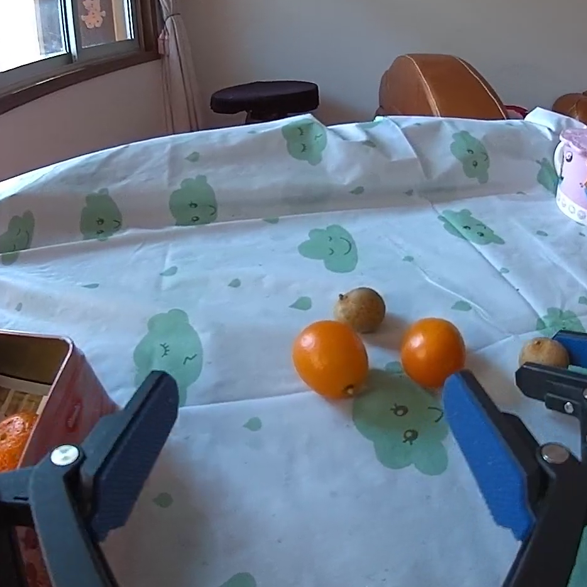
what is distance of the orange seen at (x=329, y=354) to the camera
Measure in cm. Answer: About 17.3 cm from the camera.
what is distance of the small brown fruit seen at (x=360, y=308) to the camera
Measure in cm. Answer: About 21.0 cm from the camera.
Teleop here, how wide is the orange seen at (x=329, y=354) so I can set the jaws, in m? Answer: Maybe 0.038 m.
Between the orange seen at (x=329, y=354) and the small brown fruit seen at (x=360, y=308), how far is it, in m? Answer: Roughly 0.045 m in a straight line.
